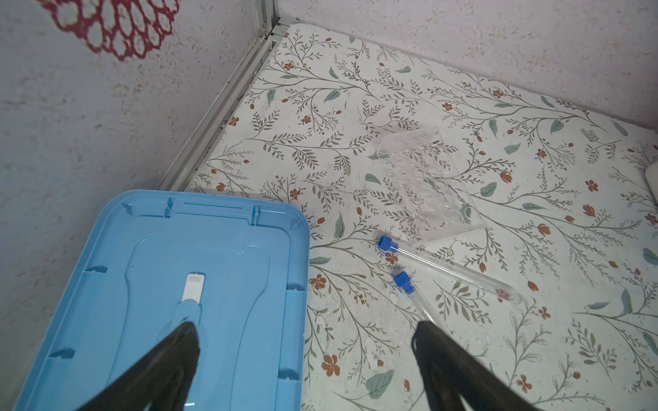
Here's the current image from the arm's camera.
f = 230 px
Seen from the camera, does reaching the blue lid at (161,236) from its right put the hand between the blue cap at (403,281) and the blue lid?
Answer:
yes
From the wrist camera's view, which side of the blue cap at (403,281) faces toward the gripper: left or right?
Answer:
left
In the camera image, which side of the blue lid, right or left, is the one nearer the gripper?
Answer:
right
